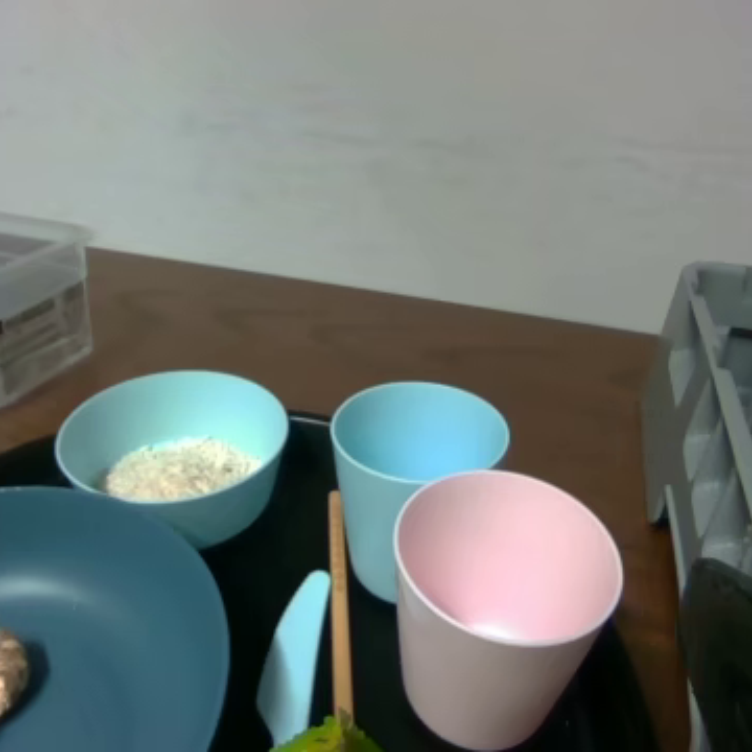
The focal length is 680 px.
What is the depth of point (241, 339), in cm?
56.2
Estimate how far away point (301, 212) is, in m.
0.65
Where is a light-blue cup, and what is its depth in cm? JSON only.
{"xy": [416, 431], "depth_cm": 32.6}
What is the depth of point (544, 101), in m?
0.53
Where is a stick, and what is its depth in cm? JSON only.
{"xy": [343, 682], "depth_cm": 27.0}
